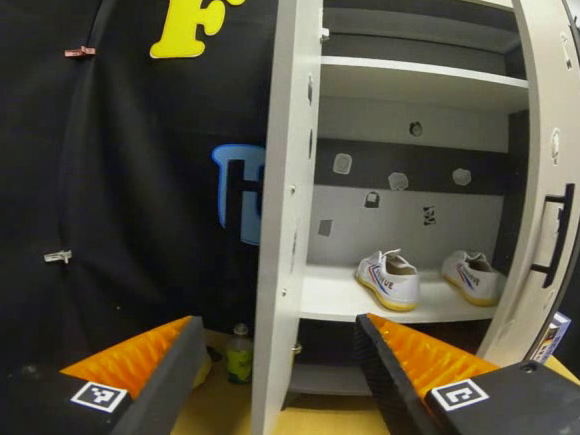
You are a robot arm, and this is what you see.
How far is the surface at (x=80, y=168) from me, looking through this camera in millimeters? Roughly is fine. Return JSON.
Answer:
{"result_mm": 787}
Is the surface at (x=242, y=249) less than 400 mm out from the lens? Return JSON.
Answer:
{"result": false}
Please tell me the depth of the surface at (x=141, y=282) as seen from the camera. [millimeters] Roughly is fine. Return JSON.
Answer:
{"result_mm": 930}
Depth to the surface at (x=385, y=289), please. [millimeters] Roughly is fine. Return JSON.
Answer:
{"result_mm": 529}
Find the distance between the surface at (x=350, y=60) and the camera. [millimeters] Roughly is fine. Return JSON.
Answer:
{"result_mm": 426}
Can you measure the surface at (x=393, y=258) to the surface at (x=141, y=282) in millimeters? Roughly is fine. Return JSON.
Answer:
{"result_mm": 761}
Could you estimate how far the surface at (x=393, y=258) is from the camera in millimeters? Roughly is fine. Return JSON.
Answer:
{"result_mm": 599}
